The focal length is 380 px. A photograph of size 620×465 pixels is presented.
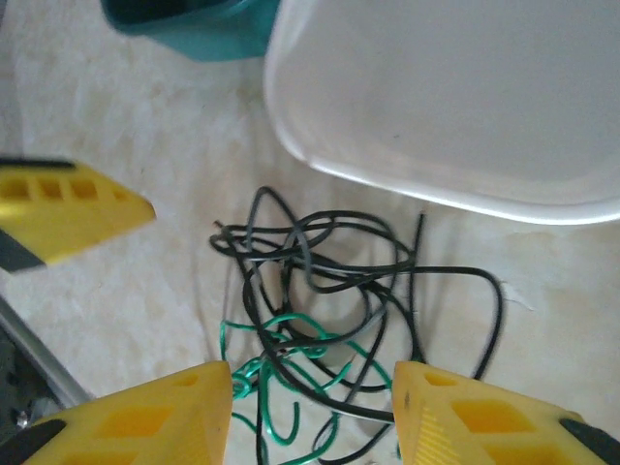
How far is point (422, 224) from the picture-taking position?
19.2cm

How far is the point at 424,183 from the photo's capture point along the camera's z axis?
7.62 inches

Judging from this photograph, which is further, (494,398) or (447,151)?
(447,151)

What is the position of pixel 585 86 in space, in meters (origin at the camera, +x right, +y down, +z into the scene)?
(0.117, -0.064, 0.160)

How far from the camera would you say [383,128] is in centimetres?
20.7

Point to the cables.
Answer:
[320, 281]

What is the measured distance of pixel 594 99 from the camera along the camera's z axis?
6.23 inches

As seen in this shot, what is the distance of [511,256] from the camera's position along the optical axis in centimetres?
17.1

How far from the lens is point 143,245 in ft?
0.996

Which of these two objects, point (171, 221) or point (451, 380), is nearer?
point (451, 380)

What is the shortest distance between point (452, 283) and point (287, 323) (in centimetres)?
9.6

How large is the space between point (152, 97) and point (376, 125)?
0.206 meters

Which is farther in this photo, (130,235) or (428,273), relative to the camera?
(130,235)

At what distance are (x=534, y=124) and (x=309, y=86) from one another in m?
0.103

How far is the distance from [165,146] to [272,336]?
0.585ft

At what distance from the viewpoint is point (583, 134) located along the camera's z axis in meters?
0.159

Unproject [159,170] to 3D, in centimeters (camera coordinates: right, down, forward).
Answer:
(-12.0, -5.2, 30.2)

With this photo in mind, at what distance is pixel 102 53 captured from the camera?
362mm
